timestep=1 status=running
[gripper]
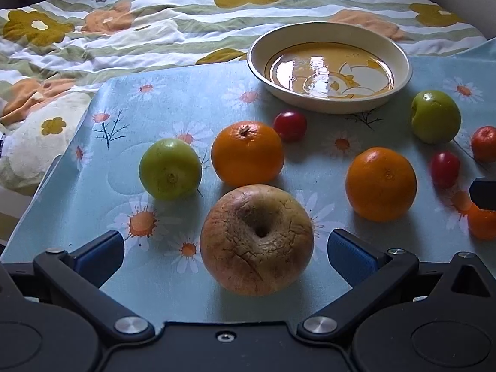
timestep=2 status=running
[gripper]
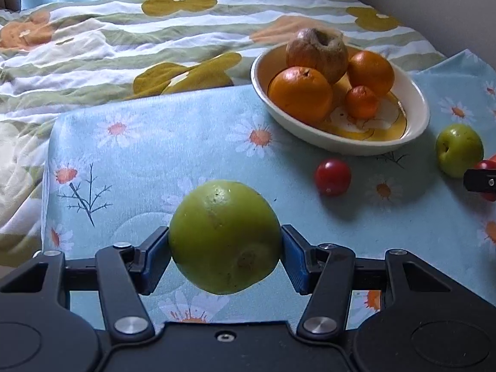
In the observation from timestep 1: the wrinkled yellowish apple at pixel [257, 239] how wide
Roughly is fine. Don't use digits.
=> Seven centimetres.
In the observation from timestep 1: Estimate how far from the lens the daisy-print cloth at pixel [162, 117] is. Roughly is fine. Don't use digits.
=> Thirty-seven centimetres.
